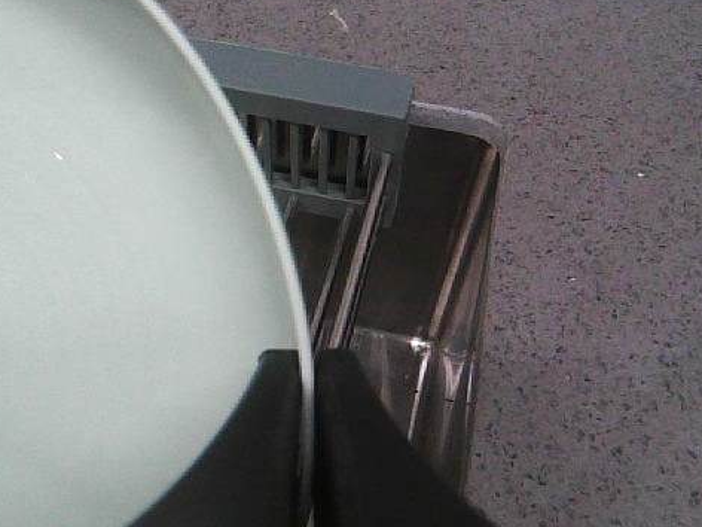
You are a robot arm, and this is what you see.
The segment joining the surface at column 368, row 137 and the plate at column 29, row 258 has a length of 0.271 m.
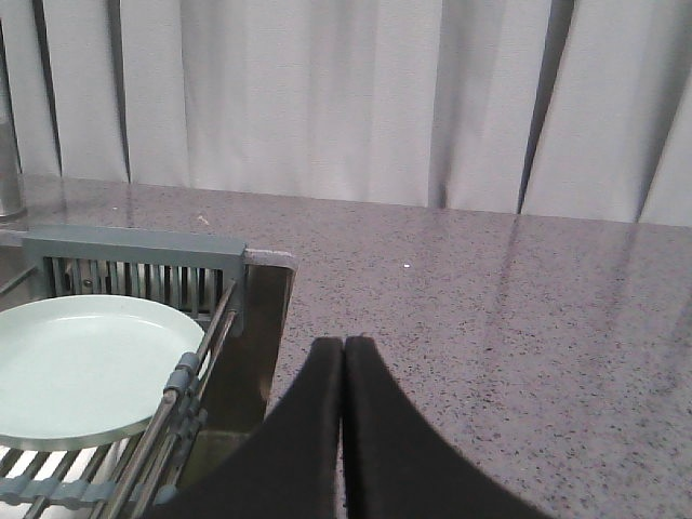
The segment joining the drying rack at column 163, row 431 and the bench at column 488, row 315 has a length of 0.230 m.
